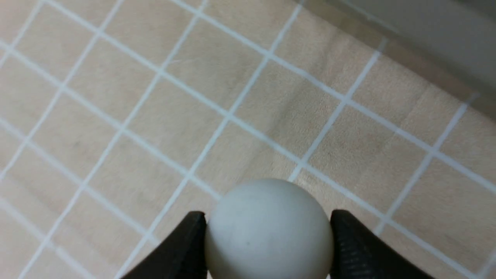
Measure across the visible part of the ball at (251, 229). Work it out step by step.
True span ≈ 3.6 cm
Edge pixels: (206, 229), (331, 229)
Span in pixels = 331 − 206 = 125 px
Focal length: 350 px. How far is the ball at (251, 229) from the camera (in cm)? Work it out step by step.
Distance from the camera = focal length × true span ÷ span in pixels = 350 × 3.6 ÷ 125 = 10.1 cm
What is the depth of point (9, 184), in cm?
20.8
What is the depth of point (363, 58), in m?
0.178
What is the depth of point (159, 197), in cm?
19.1
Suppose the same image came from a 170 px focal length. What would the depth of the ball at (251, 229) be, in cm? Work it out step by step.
Distance from the camera = focal length × true span ÷ span in pixels = 170 × 3.6 ÷ 125 = 4.9 cm
